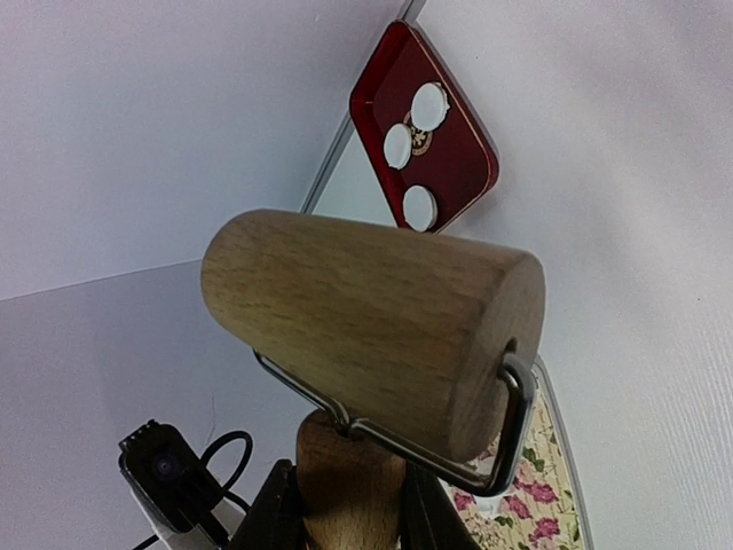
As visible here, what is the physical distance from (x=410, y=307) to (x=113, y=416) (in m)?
0.838

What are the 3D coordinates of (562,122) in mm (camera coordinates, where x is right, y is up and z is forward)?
(164, 123, 271)

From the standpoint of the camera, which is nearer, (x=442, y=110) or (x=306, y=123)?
(x=442, y=110)

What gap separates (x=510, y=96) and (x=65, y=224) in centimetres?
68.8

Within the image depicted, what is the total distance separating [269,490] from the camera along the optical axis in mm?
75

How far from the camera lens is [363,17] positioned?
42.2 centimetres

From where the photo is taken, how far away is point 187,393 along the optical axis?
750mm

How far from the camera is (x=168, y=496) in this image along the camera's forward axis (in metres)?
0.156

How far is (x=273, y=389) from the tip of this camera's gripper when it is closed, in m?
0.778

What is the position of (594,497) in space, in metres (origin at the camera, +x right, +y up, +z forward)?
(0.227, -0.212, 0.289)

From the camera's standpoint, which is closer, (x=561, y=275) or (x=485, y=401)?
(x=485, y=401)

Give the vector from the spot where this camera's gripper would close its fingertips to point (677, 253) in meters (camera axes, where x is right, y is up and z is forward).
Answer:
(0.218, 0.066, 0.116)

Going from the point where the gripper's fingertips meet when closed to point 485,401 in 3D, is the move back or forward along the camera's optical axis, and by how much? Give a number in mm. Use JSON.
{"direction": "back", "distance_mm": 29}

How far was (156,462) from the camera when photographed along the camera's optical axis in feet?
0.523

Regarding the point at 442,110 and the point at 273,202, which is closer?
the point at 442,110

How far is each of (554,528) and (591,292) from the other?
10.52 inches

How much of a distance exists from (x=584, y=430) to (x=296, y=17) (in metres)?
0.530

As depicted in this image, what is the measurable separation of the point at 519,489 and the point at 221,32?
2.035 ft

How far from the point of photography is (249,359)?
0.832 m

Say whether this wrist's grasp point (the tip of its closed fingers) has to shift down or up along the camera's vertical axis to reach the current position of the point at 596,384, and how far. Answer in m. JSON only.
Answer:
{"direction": "down", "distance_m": 0.042}

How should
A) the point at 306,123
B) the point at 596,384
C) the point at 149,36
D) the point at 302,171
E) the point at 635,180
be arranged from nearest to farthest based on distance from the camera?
the point at 635,180
the point at 596,384
the point at 149,36
the point at 306,123
the point at 302,171

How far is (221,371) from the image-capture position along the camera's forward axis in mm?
798

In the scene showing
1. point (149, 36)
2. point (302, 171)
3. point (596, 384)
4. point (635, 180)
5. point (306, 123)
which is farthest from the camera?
point (302, 171)

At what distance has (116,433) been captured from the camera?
65.6cm

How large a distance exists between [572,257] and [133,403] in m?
0.804

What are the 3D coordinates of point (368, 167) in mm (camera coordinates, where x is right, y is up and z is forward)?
(15, 151, 540)

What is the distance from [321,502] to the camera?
77 millimetres
